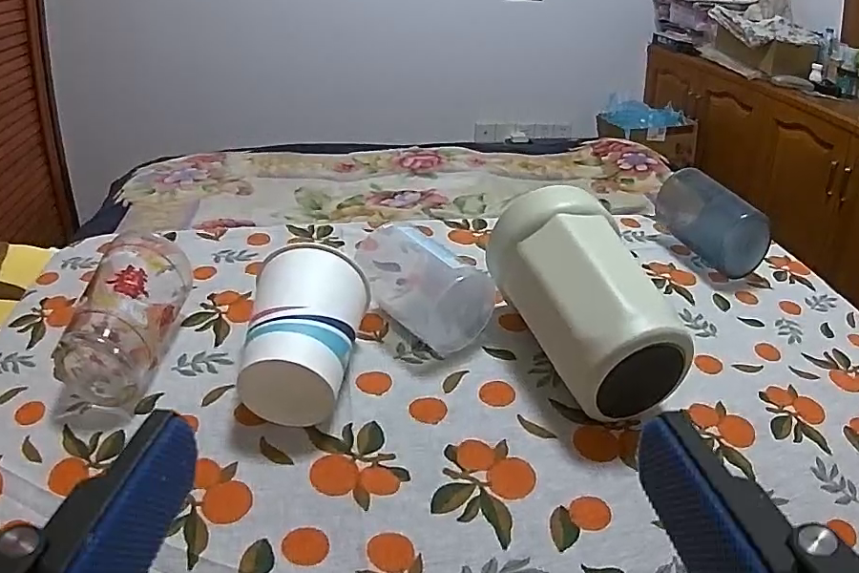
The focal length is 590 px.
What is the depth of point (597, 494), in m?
0.257
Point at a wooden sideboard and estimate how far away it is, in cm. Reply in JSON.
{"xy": [856, 200], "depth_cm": 126.0}
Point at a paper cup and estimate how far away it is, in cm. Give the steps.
Pixel: (310, 294)
Edges: (270, 422), (328, 246)
Size in the image = √((328 − 270)² + (422 − 246)²) = 185 px
True size ≈ 10.3 cm
Depth = focal length × true size ÷ size in the image = 590 × 10.3 ÷ 185 = 32.8 cm
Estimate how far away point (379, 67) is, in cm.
214.1
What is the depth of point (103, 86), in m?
1.960
